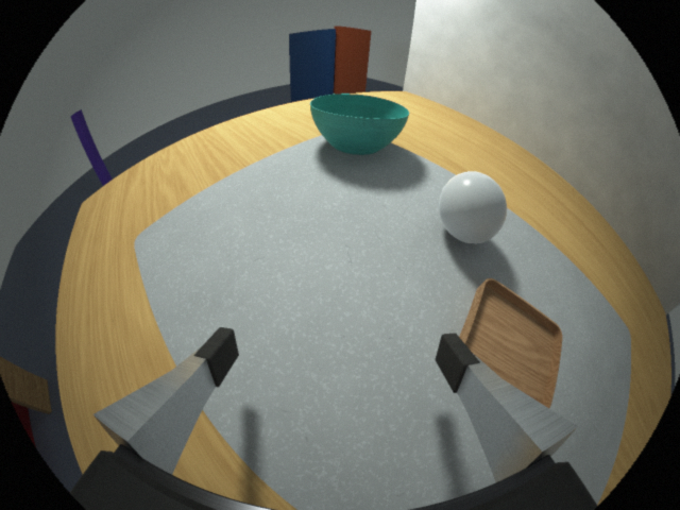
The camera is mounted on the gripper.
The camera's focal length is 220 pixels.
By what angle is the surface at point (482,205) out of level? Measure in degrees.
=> 50°.
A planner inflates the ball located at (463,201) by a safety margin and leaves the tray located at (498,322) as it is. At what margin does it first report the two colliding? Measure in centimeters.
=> 3.3 cm.
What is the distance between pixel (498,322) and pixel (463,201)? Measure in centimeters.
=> 10.3 cm.
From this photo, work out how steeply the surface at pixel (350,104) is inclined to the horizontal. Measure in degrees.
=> 75°.
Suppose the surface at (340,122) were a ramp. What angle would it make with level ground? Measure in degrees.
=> 82°.
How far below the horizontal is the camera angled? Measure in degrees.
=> 53°.
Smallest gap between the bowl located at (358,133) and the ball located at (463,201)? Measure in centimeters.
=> 10.1 cm.
